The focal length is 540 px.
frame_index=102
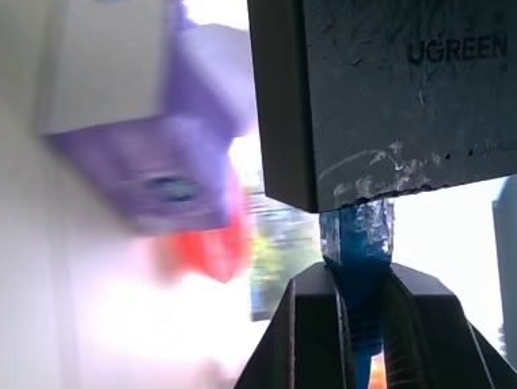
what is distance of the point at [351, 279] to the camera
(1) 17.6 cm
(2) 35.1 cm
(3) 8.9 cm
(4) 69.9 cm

3

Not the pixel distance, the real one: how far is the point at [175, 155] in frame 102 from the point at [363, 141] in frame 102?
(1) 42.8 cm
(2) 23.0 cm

2

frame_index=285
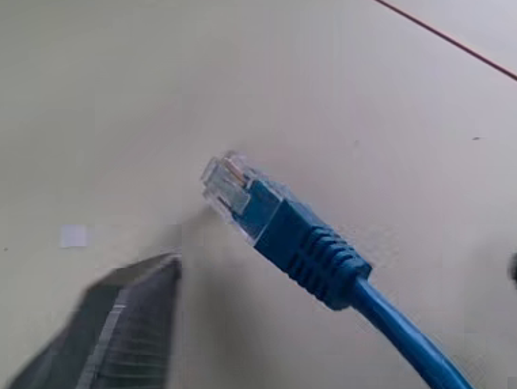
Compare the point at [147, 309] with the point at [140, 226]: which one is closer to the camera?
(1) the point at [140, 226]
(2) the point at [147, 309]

2

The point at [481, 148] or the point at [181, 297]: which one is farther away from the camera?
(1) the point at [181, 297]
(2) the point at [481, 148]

2

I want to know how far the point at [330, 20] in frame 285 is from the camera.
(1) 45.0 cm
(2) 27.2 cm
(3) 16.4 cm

3

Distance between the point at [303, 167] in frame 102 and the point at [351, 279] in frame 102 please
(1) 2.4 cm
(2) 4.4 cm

1

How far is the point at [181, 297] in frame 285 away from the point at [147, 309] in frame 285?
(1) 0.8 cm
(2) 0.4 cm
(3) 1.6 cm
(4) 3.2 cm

4

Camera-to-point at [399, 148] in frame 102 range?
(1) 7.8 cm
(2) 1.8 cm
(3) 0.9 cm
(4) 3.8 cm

1

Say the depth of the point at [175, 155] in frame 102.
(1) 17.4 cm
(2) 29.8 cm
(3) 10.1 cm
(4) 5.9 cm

2

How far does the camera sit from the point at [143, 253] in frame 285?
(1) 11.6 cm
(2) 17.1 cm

1

